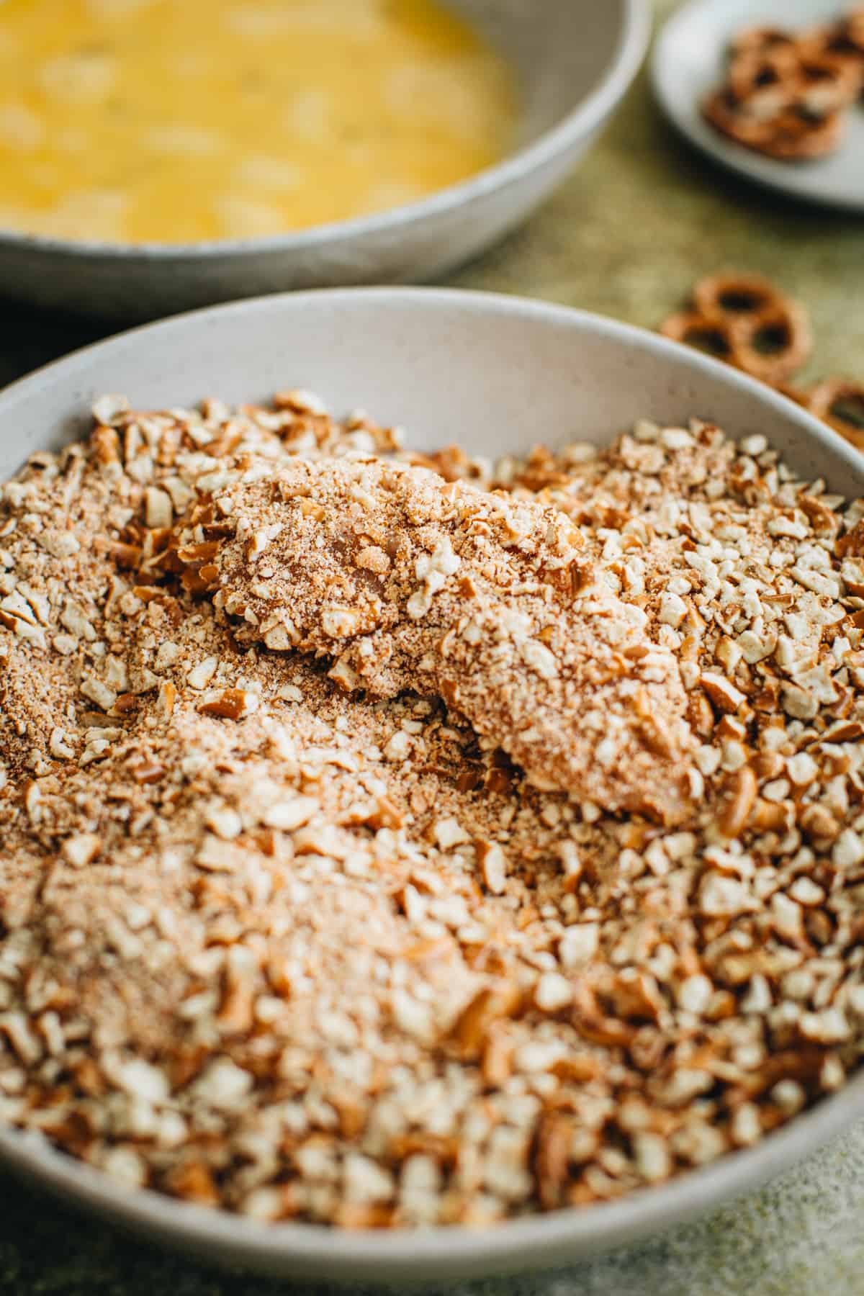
The whole mini pretzel at pixel (734, 294) — depth? Measure in mm. Roughly is fine. Number only. Answer: 473
How wide should I open the fingers to get around the breaded chicken tender at pixel (448, 617)? Measure in mm. Roughly is fine. Number only. Answer: 45
How long is the breaded chicken tender at pixel (448, 617) at its longest point? Measure in mm. Roughly is fine. Number only. Answer: 107
